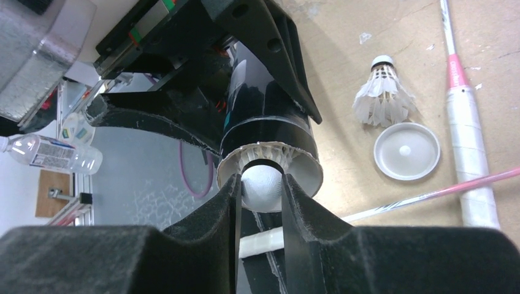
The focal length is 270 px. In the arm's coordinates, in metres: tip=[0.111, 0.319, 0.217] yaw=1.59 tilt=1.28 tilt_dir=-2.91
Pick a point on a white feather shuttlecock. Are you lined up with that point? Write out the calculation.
White feather shuttlecock: at (262, 185)
Spot straight below the gripper: (262, 178)
Offset right in the image ≈ 0.000 m
Offset up in the image ≈ -0.004 m
Image right, in the arm's axes = (cos(yaw), sin(yaw)) = (cos(1.59), sin(1.59)) = (-0.019, 1.000)
Image up, in the arm's axes = (-sin(yaw), cos(yaw)) = (-1.000, -0.019)
Move = offset right × image right + offset up × image up = 0.000 × (-0.019, 1.000) + (-0.004) × (-1.000, -0.019) = (0.004, 0.000) m
New position = tip + move = (0.111, 0.319) + (0.004, 0.000) = (0.115, 0.319) m
Distance to move = √(0.004² + 0.000²) = 0.004 m
Lined up (within 0.02 m)? 0.004 < 0.02, so yes
